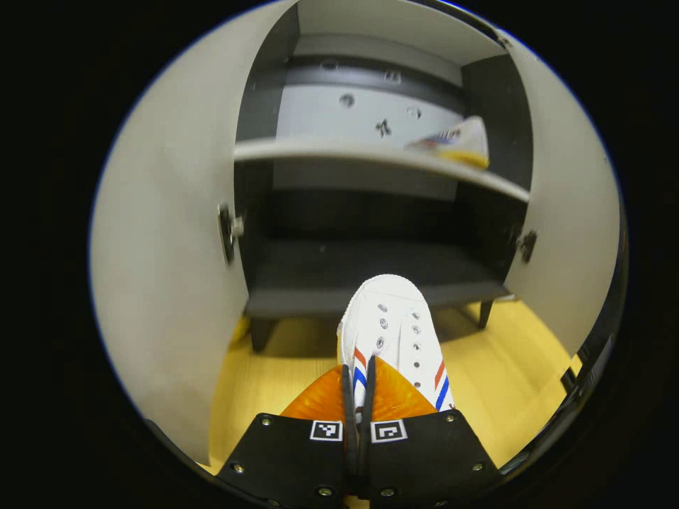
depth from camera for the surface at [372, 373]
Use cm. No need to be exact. approximately 10 centimeters
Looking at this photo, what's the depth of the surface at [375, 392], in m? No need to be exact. approximately 0.08 meters
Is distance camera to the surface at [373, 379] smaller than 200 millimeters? yes
